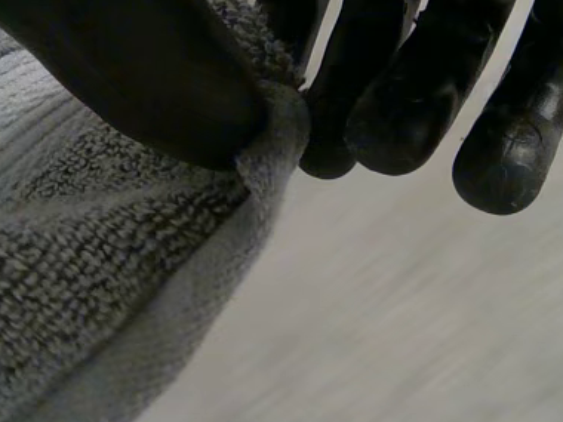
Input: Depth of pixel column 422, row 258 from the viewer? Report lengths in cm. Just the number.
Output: 50.4
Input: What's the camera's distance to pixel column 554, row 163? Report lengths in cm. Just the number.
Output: 48.7
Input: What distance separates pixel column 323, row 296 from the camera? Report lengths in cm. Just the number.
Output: 51.9
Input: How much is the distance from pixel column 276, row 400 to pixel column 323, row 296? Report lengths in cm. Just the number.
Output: 10.2
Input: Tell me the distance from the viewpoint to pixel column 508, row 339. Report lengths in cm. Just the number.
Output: 48.2
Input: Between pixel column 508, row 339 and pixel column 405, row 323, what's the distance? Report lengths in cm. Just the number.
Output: 8.8
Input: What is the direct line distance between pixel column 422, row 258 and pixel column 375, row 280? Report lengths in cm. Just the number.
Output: 4.6
